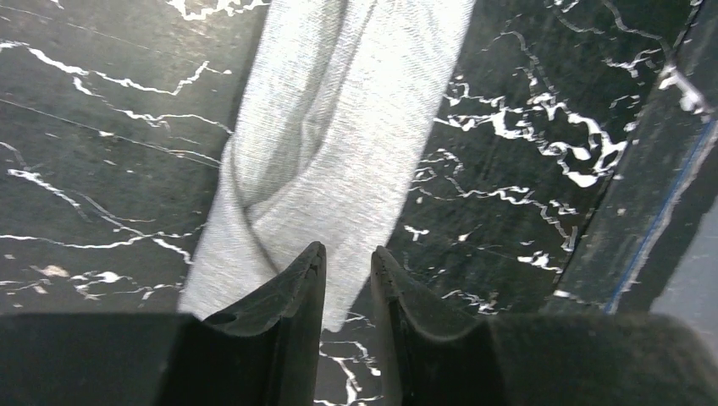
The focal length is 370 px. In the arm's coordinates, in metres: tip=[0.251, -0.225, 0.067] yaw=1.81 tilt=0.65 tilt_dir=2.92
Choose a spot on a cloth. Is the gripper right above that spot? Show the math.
Cloth: pixel (355, 61)
Where the gripper would land: (319, 214)
Offset right in the picture ≈ 0.019 m
Offset up in the picture ≈ 0.076 m
Picture right, in the arm's axes = (cos(yaw), sin(yaw)) = (cos(1.81), sin(1.81)) = (-0.237, 0.972)
Picture up, in the arm's axes = (-sin(yaw), cos(yaw)) = (-0.972, -0.237)
Move = offset right × picture right + offset up × picture up = 0.019 × (-0.237, 0.972) + 0.076 × (-0.972, -0.237) = (-0.078, 0.000) m
Target = tip + move = (0.251, -0.225) + (-0.078, 0.000) = (0.173, -0.225) m
Length of the move = √((-0.078)² + 0.000²) = 0.078 m
Lined up (within 0.02 m)? 0.078 ≥ 0.02, so no
